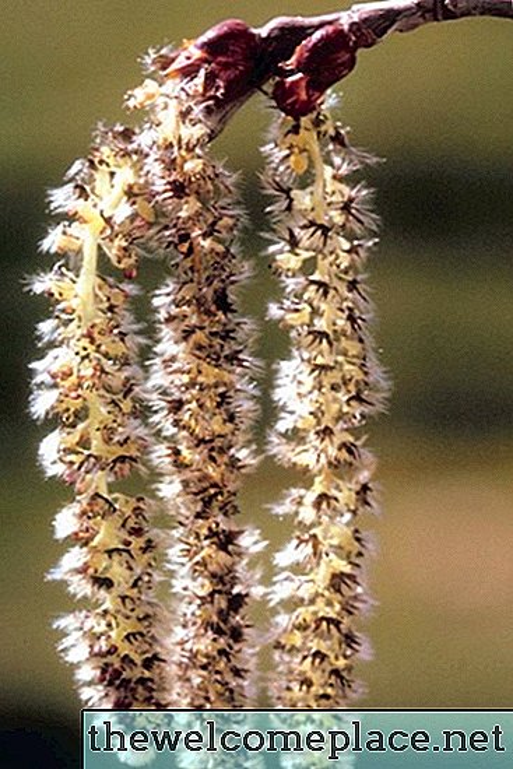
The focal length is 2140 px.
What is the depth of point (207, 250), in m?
0.19
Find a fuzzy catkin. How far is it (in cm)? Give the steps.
Position in the image: (201, 397)
Edge pixels: (162, 56), (218, 705)
Apparent span = √((218 - 162)² + (705 - 56)²) = 651 px
Real span ≈ 5.8 cm
Depth = focal length × real span / apparent span = 2140 × 5.8 / 651 = 19.1 cm
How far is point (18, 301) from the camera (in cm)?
23.2
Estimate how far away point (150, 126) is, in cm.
18.9
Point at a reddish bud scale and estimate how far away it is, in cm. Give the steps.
Position in the image: (319, 66)
Edge pixels: (280, 108), (358, 24)
Apparent span = √((358 - 280)² + (108 - 24)²) = 115 px
Real span ≈ 1.0 cm
Depth = focal length × real span / apparent span = 2140 × 1.0 / 115 = 18.6 cm
